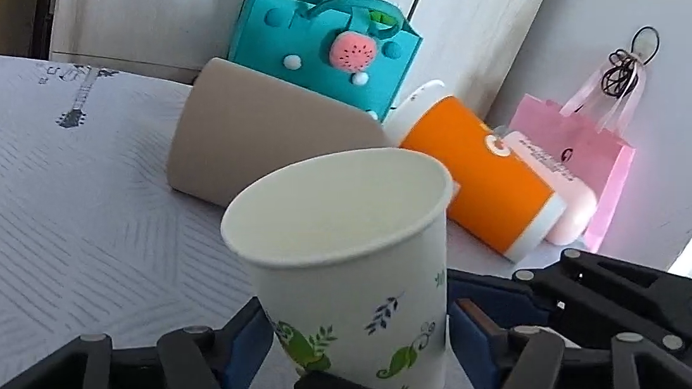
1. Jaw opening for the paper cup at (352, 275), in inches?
2.0 in
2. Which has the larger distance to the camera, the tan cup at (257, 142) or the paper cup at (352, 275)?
the tan cup
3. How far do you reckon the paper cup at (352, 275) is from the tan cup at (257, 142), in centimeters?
13.3 cm
